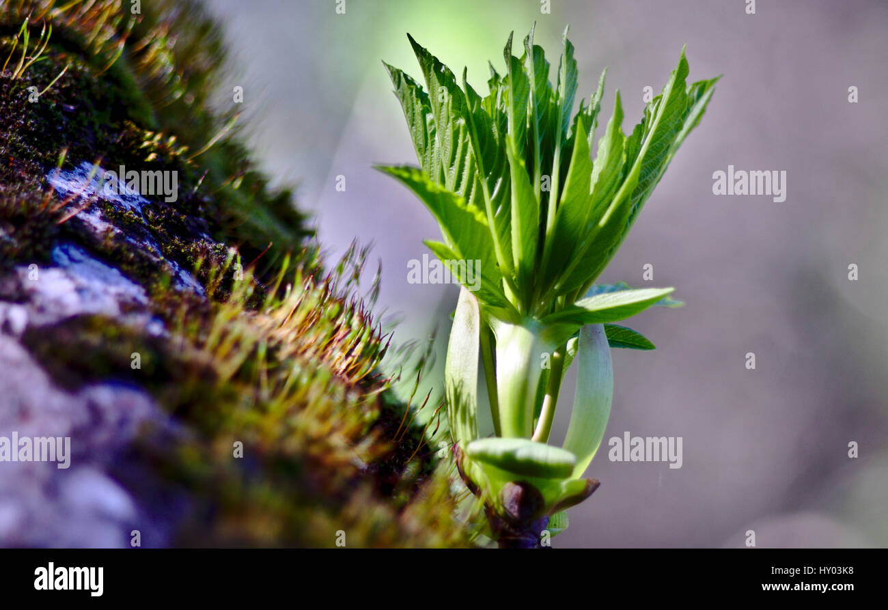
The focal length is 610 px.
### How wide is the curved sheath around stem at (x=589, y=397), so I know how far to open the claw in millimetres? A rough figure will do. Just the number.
6

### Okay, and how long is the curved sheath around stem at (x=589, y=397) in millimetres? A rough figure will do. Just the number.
26

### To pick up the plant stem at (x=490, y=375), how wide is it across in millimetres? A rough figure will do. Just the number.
2

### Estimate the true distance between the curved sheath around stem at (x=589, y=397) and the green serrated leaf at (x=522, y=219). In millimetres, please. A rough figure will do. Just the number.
32

